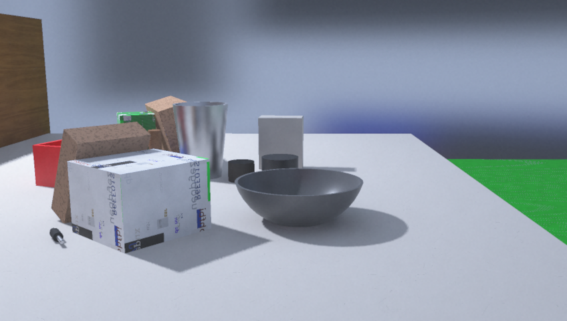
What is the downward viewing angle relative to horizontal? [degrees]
10 degrees
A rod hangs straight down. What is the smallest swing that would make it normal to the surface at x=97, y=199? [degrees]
90 degrees
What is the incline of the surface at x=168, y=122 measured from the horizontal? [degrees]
90 degrees
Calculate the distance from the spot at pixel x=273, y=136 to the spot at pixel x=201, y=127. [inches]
5 inches
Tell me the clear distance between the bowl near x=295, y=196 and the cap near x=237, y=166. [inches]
5 inches
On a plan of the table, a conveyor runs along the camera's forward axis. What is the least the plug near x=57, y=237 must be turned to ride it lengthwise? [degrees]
33 degrees
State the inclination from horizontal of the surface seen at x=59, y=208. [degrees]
90 degrees
